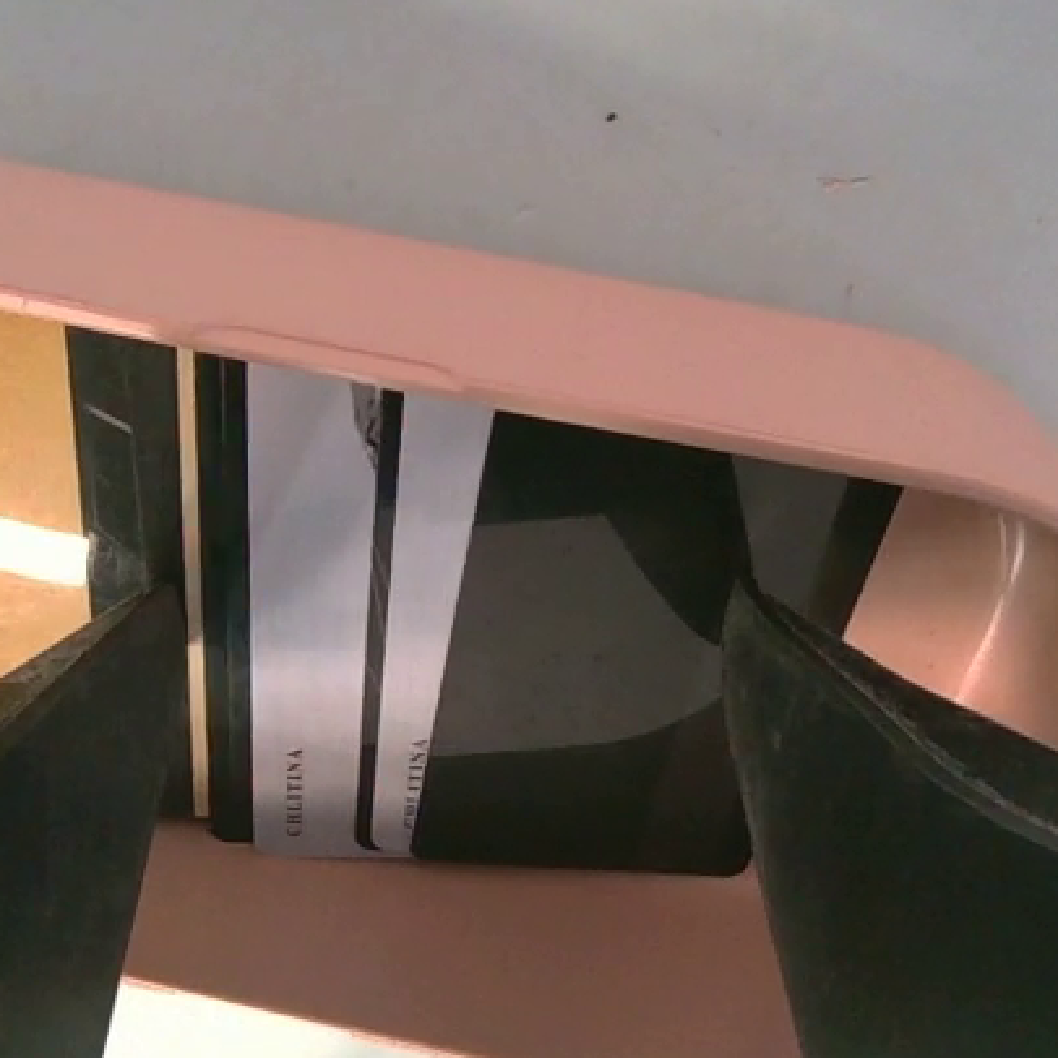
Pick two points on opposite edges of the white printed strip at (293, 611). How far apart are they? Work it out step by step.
Real size ≈ 1.5 cm
Edge pixels: (251, 611), (366, 611)
Size in the image = 366 - 251 = 115 px
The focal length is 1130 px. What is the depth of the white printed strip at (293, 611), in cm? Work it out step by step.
Distance = focal length × real size / size in the image = 1130 × 1.5 / 115 = 14.7 cm
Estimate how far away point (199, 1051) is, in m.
0.23
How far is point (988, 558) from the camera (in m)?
0.14
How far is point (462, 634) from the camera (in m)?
0.15
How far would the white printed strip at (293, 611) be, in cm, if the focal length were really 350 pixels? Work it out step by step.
Distance = focal length × real size / size in the image = 350 × 1.5 / 115 = 4.6 cm
